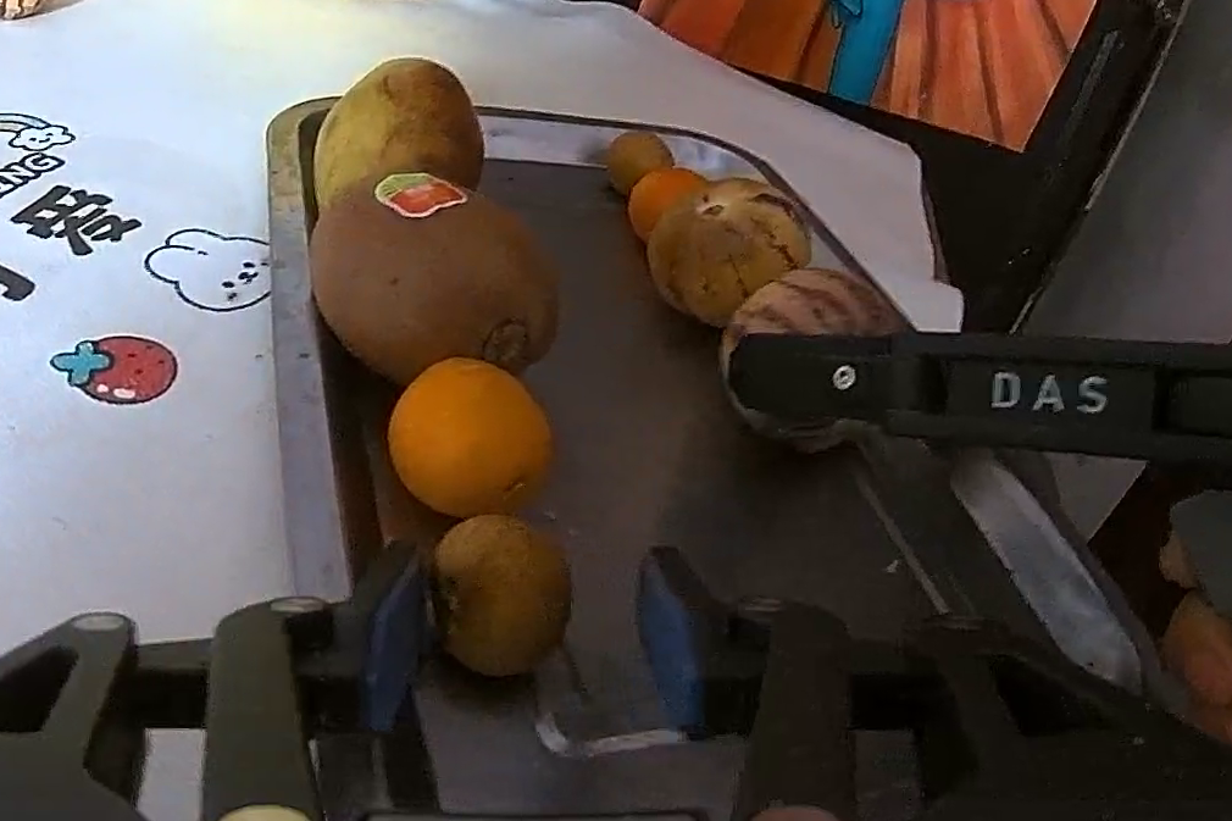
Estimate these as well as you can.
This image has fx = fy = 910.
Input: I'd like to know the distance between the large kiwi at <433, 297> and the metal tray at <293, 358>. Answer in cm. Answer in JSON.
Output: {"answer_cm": 3.6}
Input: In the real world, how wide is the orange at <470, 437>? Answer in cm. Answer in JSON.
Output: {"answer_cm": 3.4}
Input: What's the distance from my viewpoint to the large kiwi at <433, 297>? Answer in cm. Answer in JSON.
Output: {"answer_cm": 19.8}
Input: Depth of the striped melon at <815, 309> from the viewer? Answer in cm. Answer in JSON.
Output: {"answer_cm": 22.1}
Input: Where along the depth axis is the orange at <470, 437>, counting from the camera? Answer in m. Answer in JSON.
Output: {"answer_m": 0.179}
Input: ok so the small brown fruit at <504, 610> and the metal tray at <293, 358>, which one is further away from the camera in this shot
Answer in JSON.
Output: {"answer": "metal tray"}
